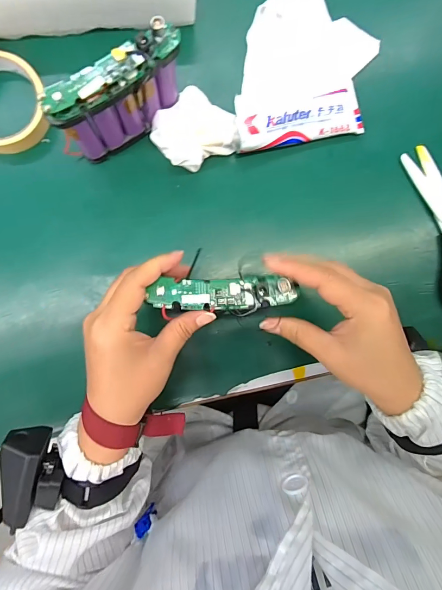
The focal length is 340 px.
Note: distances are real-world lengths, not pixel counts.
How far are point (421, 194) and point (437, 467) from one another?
0.26m

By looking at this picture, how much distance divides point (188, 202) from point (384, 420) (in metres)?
0.27

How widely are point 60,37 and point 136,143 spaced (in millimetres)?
132

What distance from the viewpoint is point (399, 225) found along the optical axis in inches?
14.16

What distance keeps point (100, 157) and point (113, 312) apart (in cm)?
18.1

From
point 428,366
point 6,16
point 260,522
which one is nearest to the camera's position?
point 260,522

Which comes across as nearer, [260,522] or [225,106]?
[260,522]

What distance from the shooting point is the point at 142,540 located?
287mm

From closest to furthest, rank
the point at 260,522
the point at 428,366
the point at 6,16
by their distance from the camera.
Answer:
the point at 260,522 < the point at 428,366 < the point at 6,16

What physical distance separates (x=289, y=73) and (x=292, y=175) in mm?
102

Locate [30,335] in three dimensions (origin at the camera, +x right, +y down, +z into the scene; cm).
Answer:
(-18.5, 3.9, 33.2)

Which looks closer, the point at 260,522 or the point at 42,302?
the point at 260,522

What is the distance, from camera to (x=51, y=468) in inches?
9.98

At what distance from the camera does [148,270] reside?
24.0cm

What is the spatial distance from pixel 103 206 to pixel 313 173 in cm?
21.8

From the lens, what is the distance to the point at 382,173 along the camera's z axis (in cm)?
35.5

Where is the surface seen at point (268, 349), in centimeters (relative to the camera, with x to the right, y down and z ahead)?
(4.6, 5.3, 33.5)

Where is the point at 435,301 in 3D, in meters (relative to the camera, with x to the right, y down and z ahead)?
(0.225, 0.007, 0.359)

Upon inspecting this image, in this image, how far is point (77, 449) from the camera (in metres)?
0.26

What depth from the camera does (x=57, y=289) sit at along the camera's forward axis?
1.114 feet

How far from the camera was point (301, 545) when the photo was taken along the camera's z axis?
8.04 inches

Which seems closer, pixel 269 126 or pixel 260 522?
pixel 260 522

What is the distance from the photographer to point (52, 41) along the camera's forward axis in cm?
34.4
